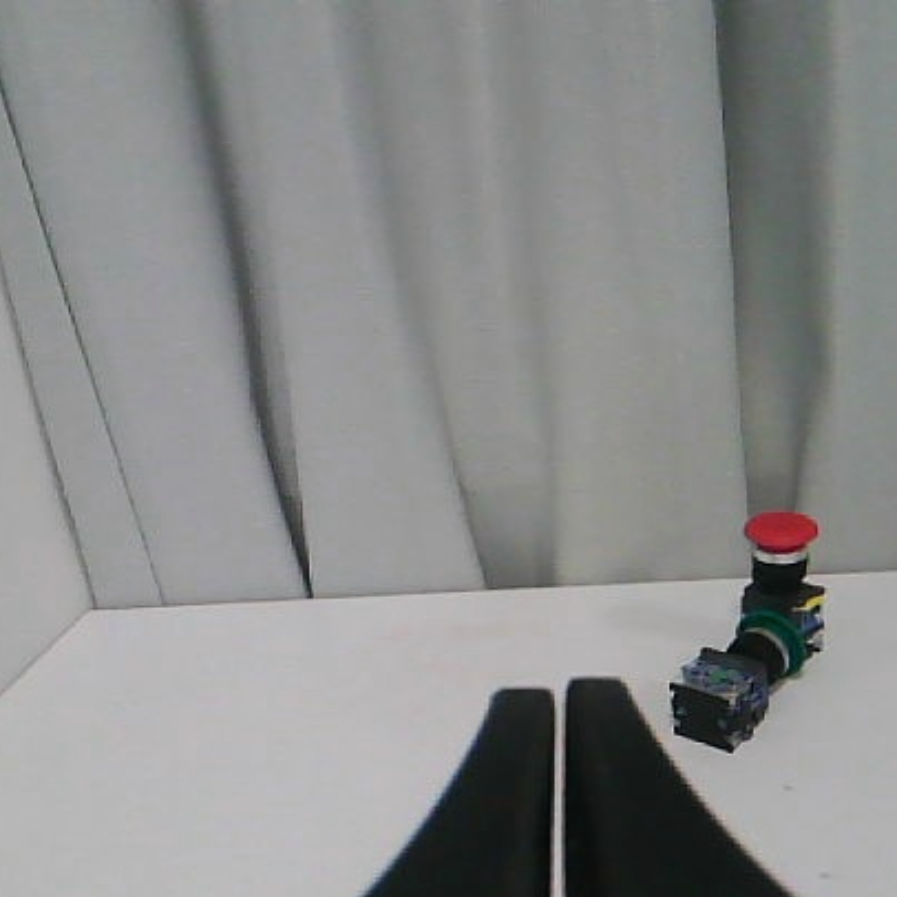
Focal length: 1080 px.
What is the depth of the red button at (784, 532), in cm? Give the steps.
Real size ≈ 3.7 cm
Edge pixels: (745, 532), (818, 532)
Size in pixels = 818 − 745 = 73 px
Depth = focal length × real size / size in pixels = 1080 × 3.7 / 73 = 54.7 cm
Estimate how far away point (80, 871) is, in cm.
47.7
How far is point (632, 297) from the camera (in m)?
0.615
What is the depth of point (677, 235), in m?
0.597
